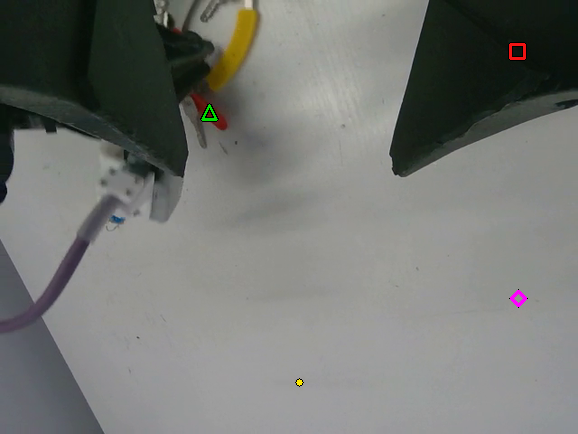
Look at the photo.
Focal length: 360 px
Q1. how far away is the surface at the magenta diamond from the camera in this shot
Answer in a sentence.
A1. It's 29.5 cm away.

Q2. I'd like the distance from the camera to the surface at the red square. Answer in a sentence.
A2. It's about 6.8 cm away.

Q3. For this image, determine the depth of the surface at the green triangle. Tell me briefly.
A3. About 34.5 cm from the camera.

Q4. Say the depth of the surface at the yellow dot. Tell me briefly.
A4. Maybe 42.3 cm.

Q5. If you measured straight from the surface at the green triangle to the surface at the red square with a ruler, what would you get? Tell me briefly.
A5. 31.0 cm

